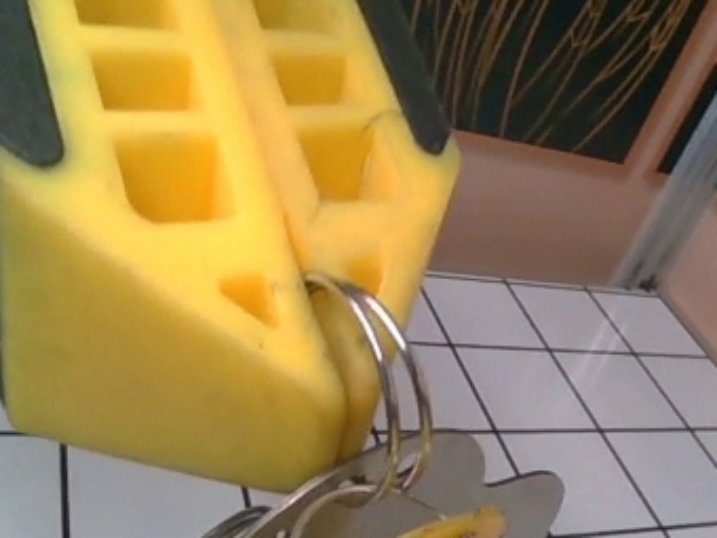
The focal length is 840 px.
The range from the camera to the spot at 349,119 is 10 cm.
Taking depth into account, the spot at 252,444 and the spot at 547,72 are 75 cm apart.
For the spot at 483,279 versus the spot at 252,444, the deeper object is the spot at 483,279.
